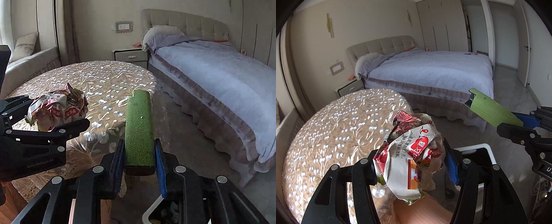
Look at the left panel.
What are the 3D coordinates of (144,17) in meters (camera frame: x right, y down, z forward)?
(0.096, -1.417, 1.711)

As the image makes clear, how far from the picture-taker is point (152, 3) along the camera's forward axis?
165.9 centimetres

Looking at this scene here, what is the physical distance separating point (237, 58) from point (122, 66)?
1.473 m

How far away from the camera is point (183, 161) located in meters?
0.801

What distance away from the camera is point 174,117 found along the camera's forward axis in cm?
117.1

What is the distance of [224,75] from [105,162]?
88.3 centimetres

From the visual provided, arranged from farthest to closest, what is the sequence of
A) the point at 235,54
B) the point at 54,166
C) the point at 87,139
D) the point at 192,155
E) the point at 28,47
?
the point at 235,54, the point at 28,47, the point at 192,155, the point at 87,139, the point at 54,166

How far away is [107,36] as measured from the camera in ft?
5.976

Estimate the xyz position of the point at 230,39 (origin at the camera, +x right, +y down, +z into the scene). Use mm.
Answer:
(1993, -1560, 2154)

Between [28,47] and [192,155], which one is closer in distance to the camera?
[192,155]

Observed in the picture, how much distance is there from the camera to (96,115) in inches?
12.66

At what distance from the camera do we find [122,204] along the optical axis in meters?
0.583

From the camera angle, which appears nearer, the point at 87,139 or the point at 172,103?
the point at 87,139

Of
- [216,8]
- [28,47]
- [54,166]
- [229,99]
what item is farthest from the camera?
[216,8]

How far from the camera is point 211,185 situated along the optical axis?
63 millimetres

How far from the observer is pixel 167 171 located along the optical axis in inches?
2.98

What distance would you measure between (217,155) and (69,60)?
1829 mm

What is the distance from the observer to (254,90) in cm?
52.3

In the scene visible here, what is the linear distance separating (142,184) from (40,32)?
6.408ft

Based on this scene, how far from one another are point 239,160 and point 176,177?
0.796 metres

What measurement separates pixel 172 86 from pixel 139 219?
3.894ft

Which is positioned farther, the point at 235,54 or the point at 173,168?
the point at 235,54

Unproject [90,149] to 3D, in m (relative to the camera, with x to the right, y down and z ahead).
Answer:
(-0.092, 0.072, 0.248)
